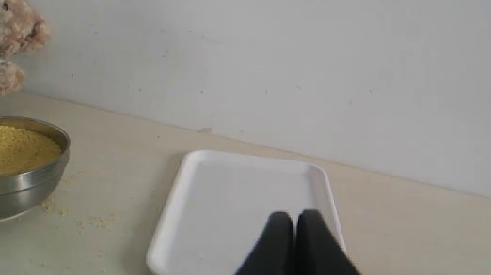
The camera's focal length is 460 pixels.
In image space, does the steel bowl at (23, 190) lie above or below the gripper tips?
Above.
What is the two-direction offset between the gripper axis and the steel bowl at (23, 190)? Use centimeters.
Left by 25.0 centimeters and down by 14.0 centimeters.
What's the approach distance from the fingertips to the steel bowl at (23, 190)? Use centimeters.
28.3 centimeters.
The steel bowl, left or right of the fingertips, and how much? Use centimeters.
Left by 25.0 centimeters.
